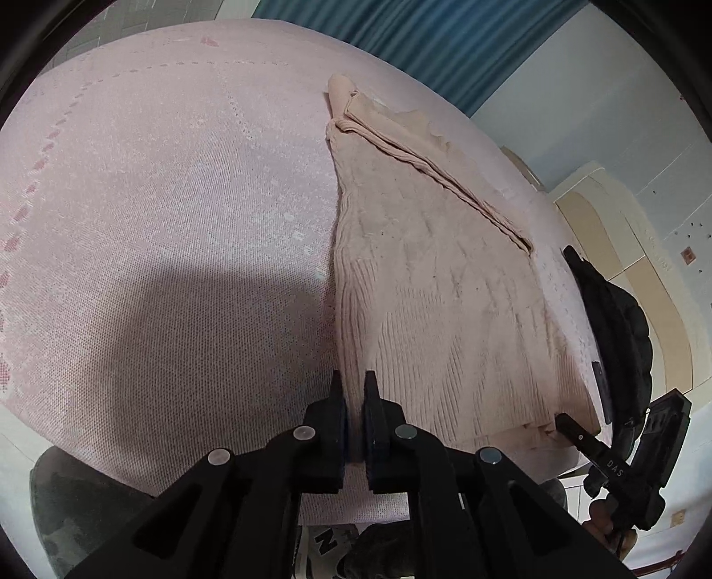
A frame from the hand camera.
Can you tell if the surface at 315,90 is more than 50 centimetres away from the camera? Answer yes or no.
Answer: No.
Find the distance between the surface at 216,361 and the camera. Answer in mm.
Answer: Estimated at 100 millimetres.
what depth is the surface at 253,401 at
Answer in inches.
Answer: The surface at 253,401 sits about 4.0 inches away.
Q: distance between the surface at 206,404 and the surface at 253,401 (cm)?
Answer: My estimate is 2.0 centimetres.
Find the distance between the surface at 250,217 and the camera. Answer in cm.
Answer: It's about 14.1 centimetres away.
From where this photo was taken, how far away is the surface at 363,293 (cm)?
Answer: Maybe 14.3 centimetres.
